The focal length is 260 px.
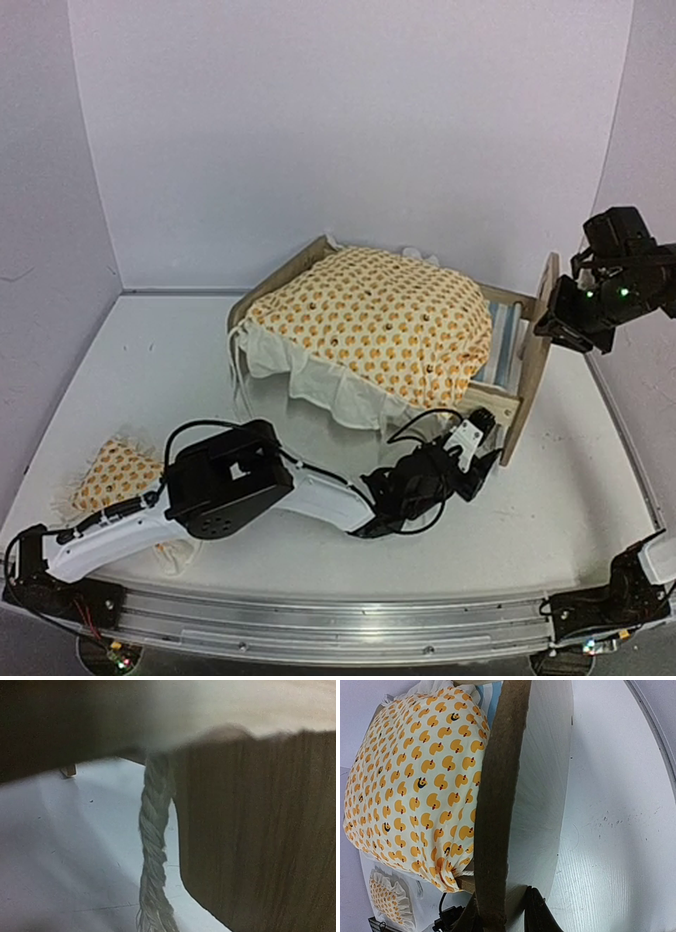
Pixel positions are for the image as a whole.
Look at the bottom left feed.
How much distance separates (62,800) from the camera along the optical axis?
25.2cm

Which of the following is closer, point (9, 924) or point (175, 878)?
point (9, 924)

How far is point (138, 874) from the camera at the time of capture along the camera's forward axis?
16.6 centimetres

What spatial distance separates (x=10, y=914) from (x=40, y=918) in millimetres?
21

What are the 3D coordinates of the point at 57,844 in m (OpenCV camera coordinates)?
(-0.088, 0.030, 0.190)

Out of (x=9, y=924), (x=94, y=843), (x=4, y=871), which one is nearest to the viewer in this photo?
(x=9, y=924)

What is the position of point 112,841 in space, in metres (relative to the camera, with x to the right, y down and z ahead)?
(-0.044, 0.028, 0.197)

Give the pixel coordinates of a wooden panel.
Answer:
(278, 862)

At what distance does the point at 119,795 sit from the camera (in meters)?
0.26

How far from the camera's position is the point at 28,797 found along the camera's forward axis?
254 mm

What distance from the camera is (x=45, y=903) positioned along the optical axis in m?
0.14

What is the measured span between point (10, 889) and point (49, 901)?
3.3 centimetres

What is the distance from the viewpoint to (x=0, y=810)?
0.23m

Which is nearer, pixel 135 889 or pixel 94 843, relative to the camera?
pixel 135 889

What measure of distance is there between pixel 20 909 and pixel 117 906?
0.204 feet

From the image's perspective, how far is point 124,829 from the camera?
0.21m

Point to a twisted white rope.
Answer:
(156, 862)

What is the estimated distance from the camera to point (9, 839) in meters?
0.19

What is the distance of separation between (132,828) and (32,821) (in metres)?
0.10
